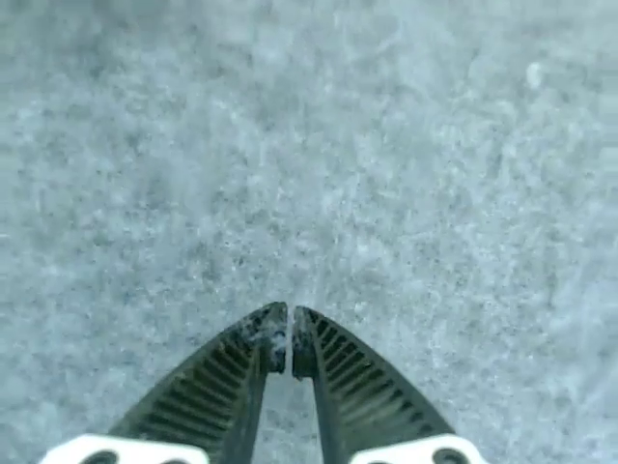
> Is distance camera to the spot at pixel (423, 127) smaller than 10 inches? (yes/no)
Yes.
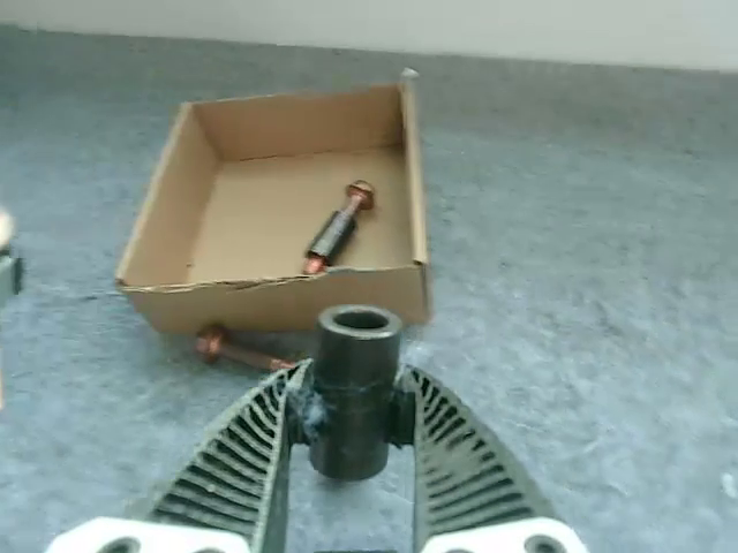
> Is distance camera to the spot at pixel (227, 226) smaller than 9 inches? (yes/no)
No.
